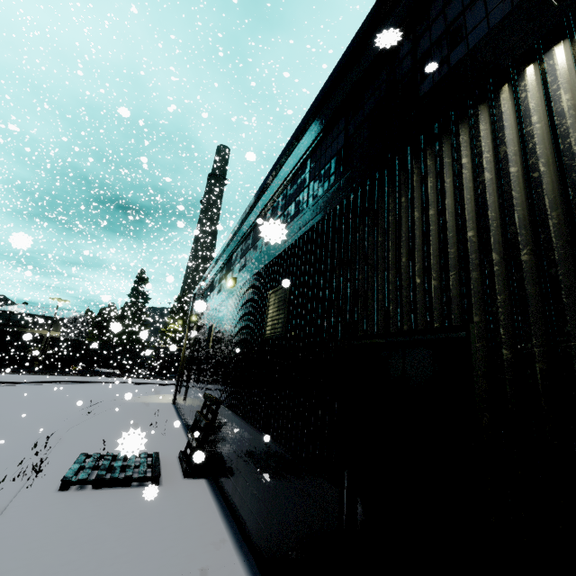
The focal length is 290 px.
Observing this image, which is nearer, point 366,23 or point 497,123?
point 497,123

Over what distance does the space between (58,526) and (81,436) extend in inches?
247

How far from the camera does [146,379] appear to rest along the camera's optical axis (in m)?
40.0

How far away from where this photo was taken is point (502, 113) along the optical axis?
2.16 metres

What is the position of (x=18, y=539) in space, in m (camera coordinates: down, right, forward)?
(3.81, -4.08, 4.36)

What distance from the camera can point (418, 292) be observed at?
8.34ft

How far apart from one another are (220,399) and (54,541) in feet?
13.9

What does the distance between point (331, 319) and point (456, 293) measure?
1746mm

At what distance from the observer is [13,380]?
23578 millimetres

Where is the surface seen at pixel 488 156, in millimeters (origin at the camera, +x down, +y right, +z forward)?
(-1008, 1531, 2201)

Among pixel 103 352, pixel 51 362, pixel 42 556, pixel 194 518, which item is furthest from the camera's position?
pixel 103 352

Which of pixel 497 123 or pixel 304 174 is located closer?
pixel 497 123

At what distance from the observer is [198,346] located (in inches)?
576

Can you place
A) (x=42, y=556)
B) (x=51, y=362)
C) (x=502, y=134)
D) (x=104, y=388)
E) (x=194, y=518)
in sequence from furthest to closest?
(x=51, y=362)
(x=104, y=388)
(x=194, y=518)
(x=42, y=556)
(x=502, y=134)

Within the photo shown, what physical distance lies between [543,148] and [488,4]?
1.91 meters

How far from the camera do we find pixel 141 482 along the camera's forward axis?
6.76 meters

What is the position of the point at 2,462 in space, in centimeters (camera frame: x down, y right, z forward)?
(474, -777, 784)

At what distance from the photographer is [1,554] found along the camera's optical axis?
4004 millimetres

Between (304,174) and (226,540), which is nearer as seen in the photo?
(226,540)

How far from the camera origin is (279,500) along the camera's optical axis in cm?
404

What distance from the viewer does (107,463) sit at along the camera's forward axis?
7.13m

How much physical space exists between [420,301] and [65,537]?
6.31 metres

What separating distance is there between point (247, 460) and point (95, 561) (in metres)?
2.46
